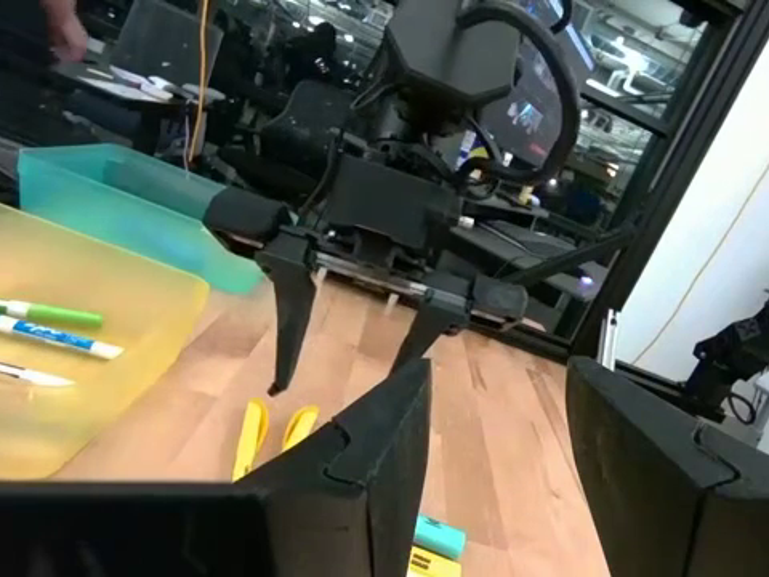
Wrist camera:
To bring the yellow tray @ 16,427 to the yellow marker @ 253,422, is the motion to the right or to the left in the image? right
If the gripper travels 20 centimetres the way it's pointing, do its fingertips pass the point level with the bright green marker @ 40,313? no
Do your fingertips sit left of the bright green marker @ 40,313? no
